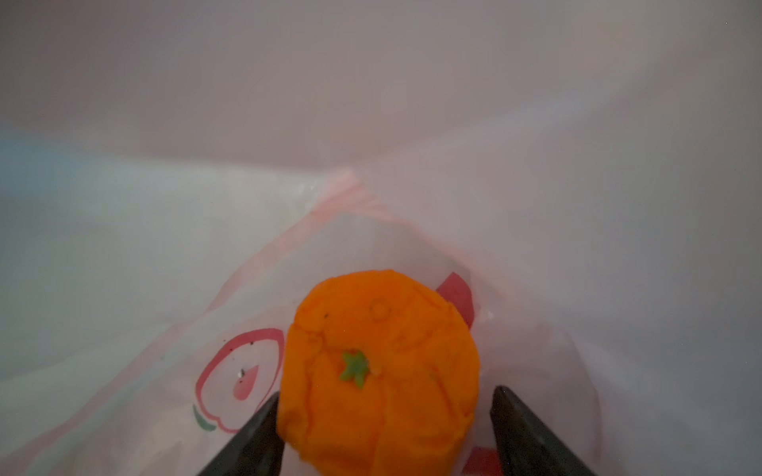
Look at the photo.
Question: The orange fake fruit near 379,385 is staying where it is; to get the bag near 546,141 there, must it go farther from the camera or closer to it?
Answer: Closer.

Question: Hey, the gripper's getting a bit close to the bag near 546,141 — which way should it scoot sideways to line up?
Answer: Right.

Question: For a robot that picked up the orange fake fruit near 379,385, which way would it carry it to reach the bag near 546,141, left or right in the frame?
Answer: Right.

